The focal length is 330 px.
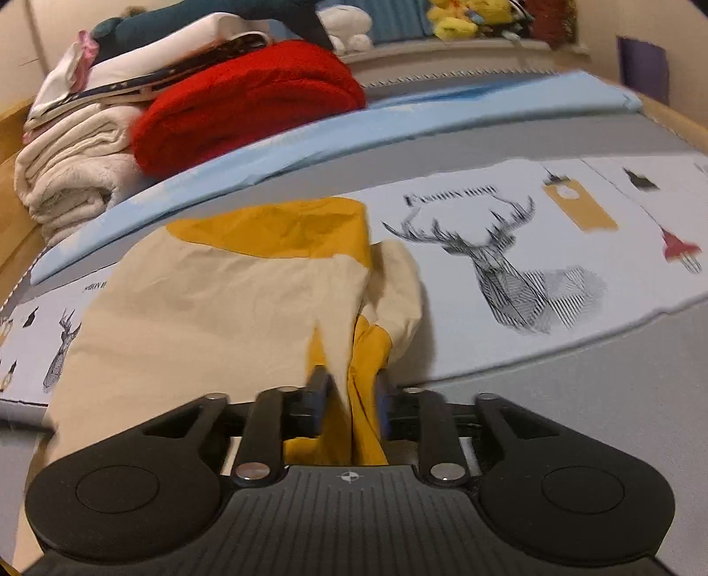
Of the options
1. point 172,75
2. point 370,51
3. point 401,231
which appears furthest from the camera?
point 370,51

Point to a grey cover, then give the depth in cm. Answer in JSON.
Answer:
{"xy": [597, 398], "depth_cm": 18.3}

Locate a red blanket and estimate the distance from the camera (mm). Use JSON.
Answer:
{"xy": [248, 97], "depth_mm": 601}

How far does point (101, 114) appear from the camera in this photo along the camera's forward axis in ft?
2.02

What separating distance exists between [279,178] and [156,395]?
1.670ft

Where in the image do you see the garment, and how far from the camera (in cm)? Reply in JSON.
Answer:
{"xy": [230, 301], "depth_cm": 21.8}

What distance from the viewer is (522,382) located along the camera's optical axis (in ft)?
0.70

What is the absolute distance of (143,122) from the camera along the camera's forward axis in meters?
0.61

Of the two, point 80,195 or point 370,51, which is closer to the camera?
point 80,195

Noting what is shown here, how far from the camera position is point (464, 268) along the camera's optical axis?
306mm

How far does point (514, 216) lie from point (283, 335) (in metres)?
0.30

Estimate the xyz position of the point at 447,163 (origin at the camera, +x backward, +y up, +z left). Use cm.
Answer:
(-47.1, 20.8, -14.9)

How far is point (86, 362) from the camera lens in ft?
0.65

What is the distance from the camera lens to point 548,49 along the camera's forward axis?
829 mm

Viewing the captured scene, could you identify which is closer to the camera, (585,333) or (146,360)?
(146,360)

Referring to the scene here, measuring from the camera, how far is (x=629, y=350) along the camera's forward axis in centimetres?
19.6

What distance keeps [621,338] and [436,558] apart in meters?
0.27

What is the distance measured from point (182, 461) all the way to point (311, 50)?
871 millimetres

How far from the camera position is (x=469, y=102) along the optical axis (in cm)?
62.8

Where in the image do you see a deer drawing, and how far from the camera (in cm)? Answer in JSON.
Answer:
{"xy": [500, 265], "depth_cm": 29.7}

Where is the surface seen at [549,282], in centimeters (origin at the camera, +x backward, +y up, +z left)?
(-26.7, 1.4, -18.3)

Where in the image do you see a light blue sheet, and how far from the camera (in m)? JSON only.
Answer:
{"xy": [354, 132], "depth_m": 0.608}
